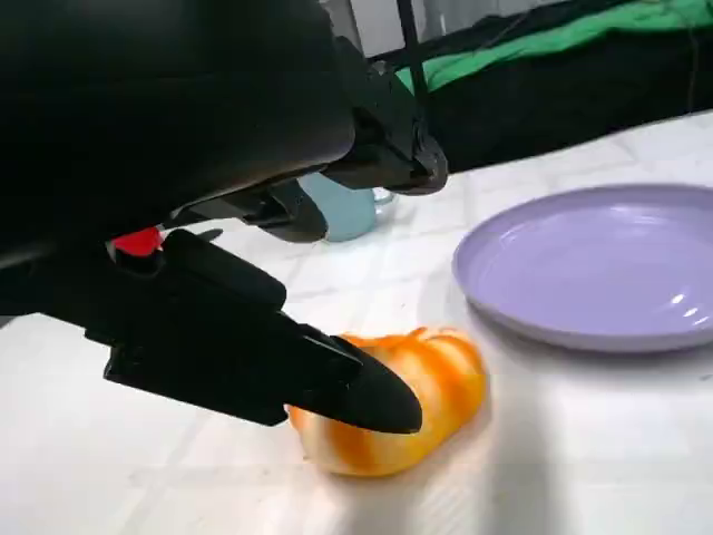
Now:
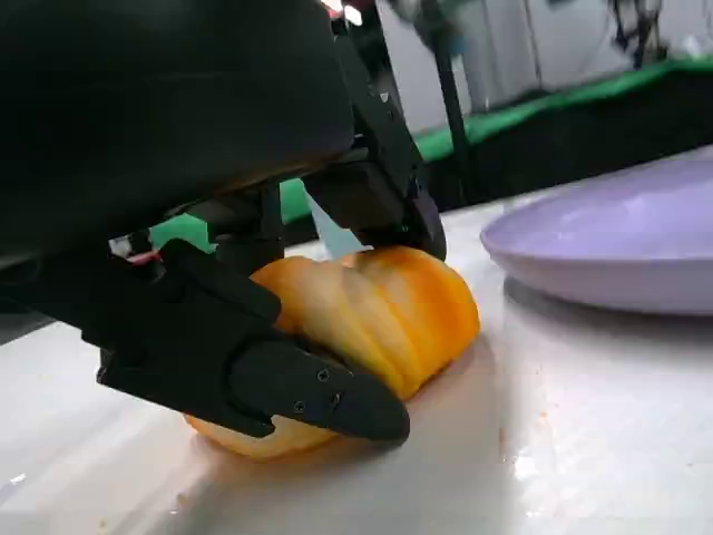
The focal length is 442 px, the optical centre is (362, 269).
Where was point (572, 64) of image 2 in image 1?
out of view
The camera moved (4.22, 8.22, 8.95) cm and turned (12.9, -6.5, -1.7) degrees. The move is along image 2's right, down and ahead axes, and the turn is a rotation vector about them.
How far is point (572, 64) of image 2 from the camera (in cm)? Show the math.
Match in image 1: out of view, so can't triangulate
Depth ≈ 147.9 cm
